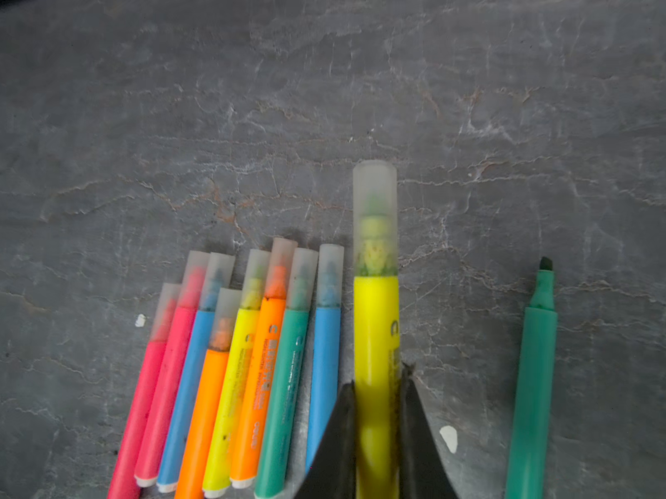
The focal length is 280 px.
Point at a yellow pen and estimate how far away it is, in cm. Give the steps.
Pixel: (372, 174)
Opposite edges: (354, 330), (399, 329)
Size in pixels = sqrt((399 - 354)**2 + (330 - 329)**2) = 45 px
True size ~ 1.4 cm
Distance from the camera = focal length * true size / size in pixels = 280 * 1.4 / 45 = 8.7 cm
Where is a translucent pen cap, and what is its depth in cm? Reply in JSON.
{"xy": [331, 252], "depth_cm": 17.1}
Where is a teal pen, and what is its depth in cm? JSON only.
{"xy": [536, 362], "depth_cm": 13.9}
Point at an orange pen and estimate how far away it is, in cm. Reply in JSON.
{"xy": [247, 437], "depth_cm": 15.9}
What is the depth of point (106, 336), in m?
0.206
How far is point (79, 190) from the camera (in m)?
0.239
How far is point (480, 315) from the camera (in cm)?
16.0
